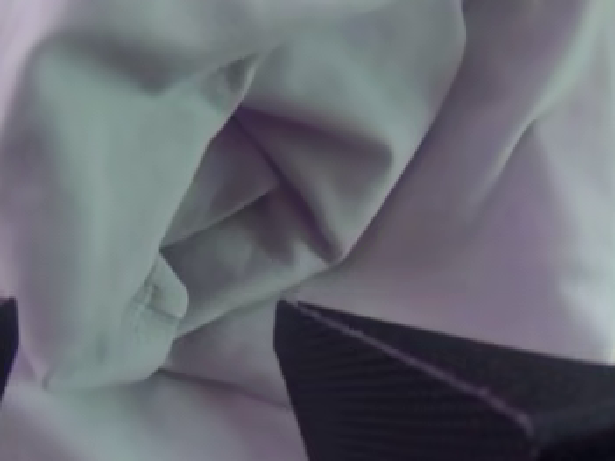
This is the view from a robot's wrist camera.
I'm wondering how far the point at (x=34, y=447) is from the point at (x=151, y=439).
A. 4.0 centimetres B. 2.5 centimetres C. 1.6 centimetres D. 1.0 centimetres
A. 4.0 centimetres

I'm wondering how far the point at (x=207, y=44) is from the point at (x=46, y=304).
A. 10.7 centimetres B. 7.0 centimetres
B. 7.0 centimetres

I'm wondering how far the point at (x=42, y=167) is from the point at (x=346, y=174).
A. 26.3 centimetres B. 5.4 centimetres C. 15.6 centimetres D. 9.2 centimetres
D. 9.2 centimetres

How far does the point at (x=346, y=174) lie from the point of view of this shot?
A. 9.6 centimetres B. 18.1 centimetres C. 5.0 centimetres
B. 18.1 centimetres

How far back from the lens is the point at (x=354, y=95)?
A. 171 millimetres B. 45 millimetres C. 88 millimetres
A. 171 millimetres

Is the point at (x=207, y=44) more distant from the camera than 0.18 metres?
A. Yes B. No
B. No

